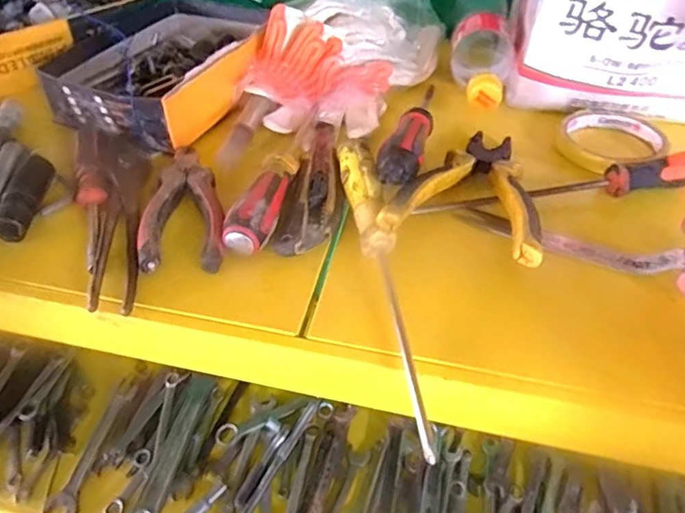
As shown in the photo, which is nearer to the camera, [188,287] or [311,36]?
[188,287]

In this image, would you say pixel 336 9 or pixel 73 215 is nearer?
pixel 73 215

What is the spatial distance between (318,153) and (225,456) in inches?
21.57

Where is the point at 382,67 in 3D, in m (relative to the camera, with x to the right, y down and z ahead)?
(0.038, -0.181, 0.513)

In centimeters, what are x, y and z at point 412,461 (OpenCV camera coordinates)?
(10.4, 30.8, 80.5)

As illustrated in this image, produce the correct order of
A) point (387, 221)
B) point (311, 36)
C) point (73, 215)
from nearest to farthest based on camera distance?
point (387, 221)
point (73, 215)
point (311, 36)

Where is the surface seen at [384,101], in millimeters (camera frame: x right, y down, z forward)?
(40, -151, 519)

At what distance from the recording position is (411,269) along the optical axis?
35.8 cm

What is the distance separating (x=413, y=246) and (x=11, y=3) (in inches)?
21.10

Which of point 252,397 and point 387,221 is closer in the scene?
point 387,221

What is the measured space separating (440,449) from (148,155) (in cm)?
61.5

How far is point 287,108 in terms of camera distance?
1.697 feet

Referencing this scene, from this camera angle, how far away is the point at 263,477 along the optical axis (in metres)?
0.78

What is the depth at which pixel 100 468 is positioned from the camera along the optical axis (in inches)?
30.87

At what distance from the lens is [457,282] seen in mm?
358

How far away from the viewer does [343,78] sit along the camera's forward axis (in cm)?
51.6

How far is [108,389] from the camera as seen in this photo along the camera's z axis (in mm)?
866

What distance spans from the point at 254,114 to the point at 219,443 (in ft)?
1.78

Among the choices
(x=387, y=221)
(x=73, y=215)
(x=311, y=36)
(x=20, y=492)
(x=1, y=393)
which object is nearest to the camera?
(x=387, y=221)

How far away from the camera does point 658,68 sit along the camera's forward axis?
0.47 meters

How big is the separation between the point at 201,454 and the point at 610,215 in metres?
0.66

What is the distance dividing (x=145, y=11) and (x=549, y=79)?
44.2 centimetres

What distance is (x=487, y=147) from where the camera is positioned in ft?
1.53
